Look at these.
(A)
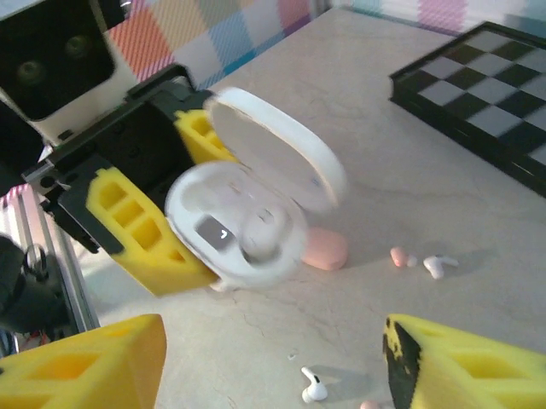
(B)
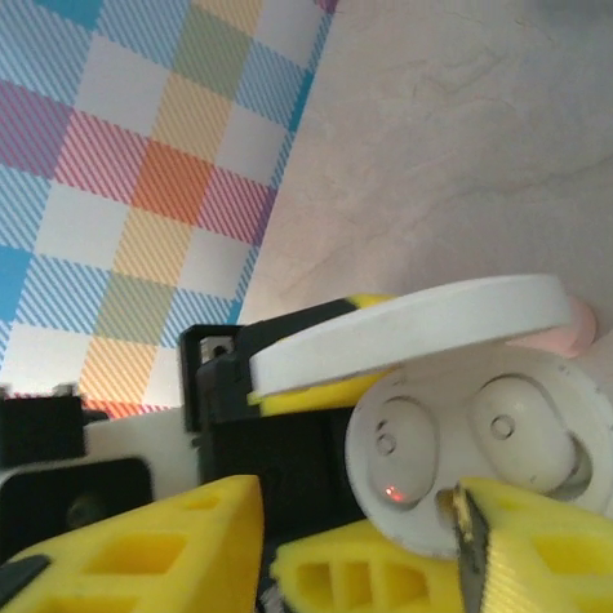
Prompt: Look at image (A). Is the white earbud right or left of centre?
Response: right

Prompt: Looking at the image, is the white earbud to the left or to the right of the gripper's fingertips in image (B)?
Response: right

